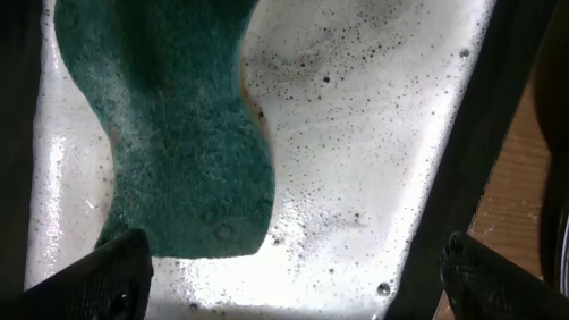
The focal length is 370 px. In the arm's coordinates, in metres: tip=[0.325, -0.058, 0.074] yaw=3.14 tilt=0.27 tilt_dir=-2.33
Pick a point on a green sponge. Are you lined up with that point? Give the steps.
Green sponge: pixel (154, 11)
Going straight down, the gripper lands at: (266, 156)
Gap right in the picture ≈ -0.040 m
Gap up in the picture ≈ 0.061 m
Picture right, in the arm's axes = (cos(yaw), sin(yaw)) = (cos(3.14), sin(3.14)) = (-1.000, 0.002)
Picture up, in the arm's axes = (-sin(yaw), cos(yaw)) = (-0.002, -1.000)
Move = gap right × picture right + gap up × picture up = -0.040 × (-1.000, 0.002) + 0.061 × (-0.002, -1.000) = (0.040, -0.061) m
Goal = tip + move = (0.325, -0.058) + (0.040, -0.061) = (0.365, -0.119) m
Length of the move = √(0.040² + (-0.061)²) = 0.073 m
Lined up (within 0.02 m)? 0.073 ≥ 0.02, so no
